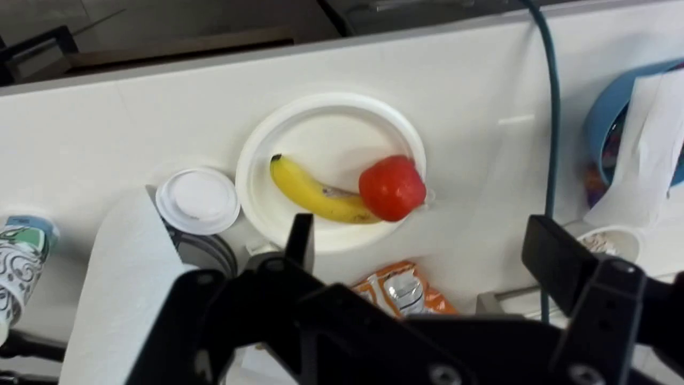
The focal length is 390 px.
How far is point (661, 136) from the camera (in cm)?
43.8
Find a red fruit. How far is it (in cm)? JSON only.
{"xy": [393, 191], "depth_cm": 42.5}
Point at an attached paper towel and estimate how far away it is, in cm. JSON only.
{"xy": [136, 266], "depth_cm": 38.0}
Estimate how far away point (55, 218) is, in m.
0.460
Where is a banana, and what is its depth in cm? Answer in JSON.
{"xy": [333, 203], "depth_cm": 46.0}
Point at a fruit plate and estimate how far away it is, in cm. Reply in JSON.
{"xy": [335, 130], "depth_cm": 44.5}
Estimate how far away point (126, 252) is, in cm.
39.6
